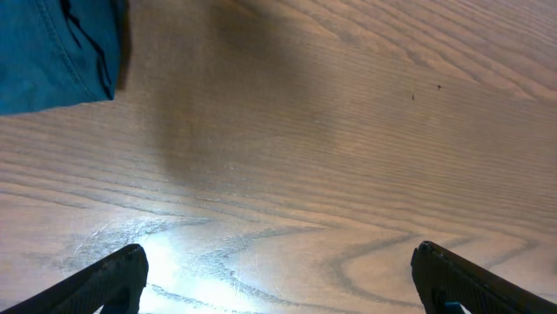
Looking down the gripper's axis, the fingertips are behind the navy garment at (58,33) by 11.7 cm.
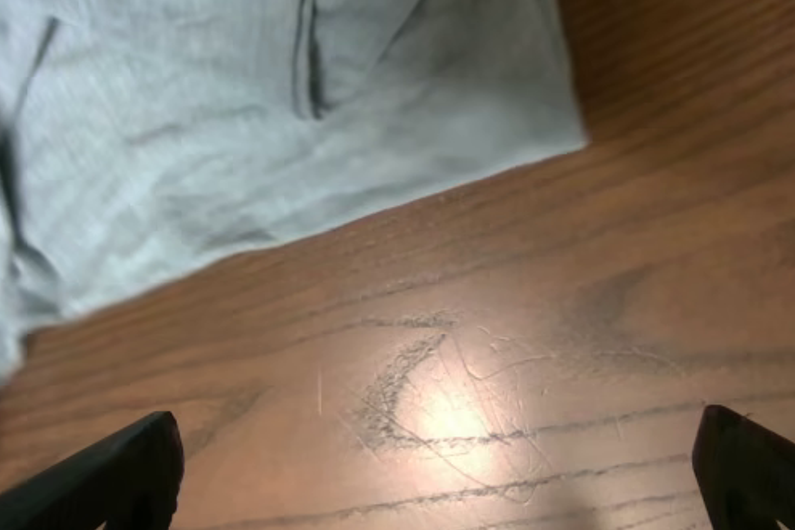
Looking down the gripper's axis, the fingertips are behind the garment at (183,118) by 13.4 cm.
